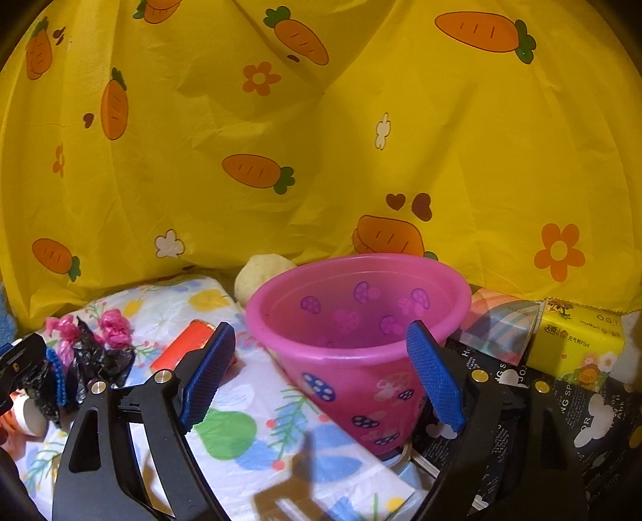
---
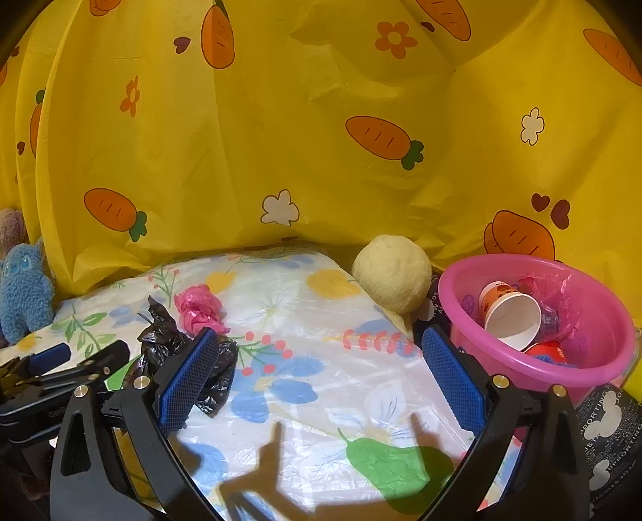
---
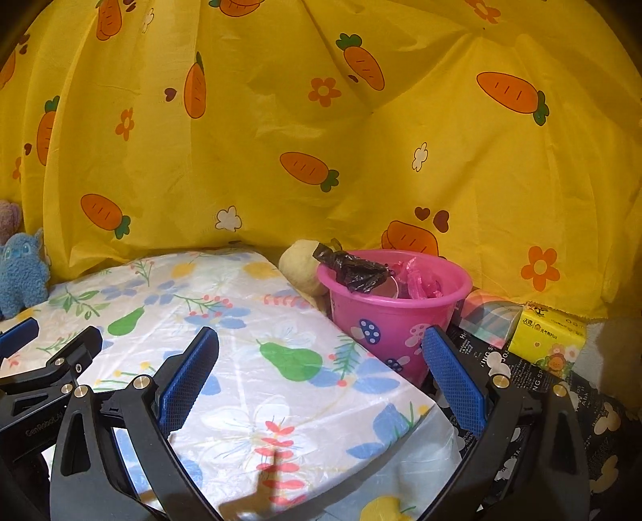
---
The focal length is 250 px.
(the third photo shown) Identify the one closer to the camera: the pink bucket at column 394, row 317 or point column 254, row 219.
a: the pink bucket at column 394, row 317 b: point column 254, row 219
a

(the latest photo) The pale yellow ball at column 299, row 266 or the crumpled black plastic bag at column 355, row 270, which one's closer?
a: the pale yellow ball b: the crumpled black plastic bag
b

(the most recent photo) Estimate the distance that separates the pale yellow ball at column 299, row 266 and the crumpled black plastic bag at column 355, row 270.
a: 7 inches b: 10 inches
b

